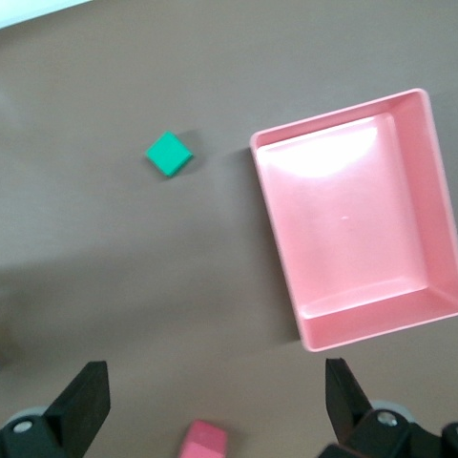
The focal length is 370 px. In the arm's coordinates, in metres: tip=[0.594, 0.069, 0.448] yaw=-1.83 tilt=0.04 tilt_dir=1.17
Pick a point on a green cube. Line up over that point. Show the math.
Green cube: pixel (168, 153)
Spot straight below the gripper: (243, 236)
Offset right in the picture: about -0.109 m
Offset up in the picture: about 0.133 m
Picture right, in the arm's axes = (cos(yaw), sin(yaw)) = (cos(-1.83), sin(-1.83)) = (-0.256, -0.967)
Picture up, in the arm's axes = (-sin(yaw), cos(yaw)) = (0.967, -0.256)
Move = offset right * picture right + offset up * picture up = -0.109 * (-0.256, -0.967) + 0.133 * (0.967, -0.256) = (0.157, 0.071) m
Goal = tip + move = (0.594, 0.069) + (0.157, 0.071) = (0.751, 0.140) m
Length of the move = sqrt(0.157^2 + 0.071^2) = 0.172 m
Lined up before moving (within 0.02 m)? 0.172 >= 0.02, so no
